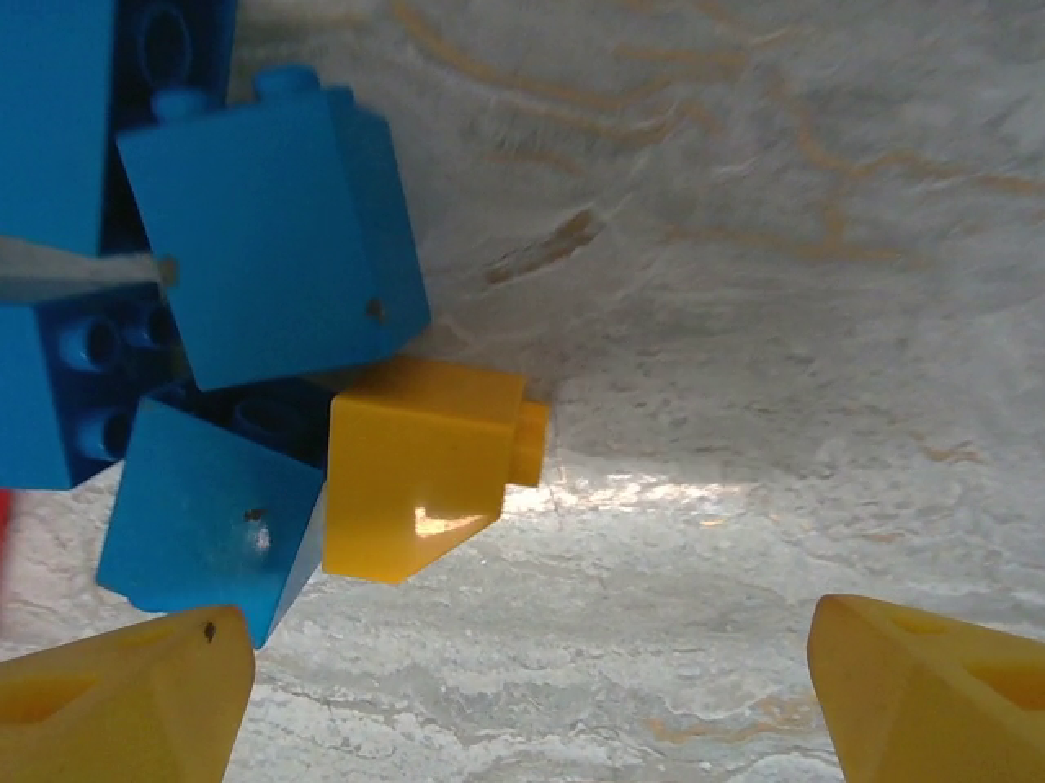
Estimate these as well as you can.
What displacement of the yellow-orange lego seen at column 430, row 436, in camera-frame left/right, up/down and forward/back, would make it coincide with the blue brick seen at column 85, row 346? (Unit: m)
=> 0.06 m to the left, 0.01 m up, 0.00 m forward.
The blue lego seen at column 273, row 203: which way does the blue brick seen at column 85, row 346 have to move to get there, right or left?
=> Right.
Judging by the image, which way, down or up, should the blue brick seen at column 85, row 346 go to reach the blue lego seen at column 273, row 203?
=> Up.
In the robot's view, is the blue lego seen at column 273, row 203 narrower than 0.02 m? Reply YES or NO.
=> NO.
